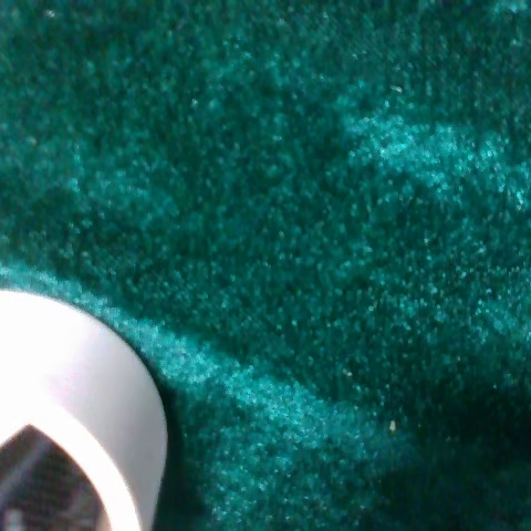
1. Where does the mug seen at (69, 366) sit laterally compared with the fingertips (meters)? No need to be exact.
Left by 0.04 meters.
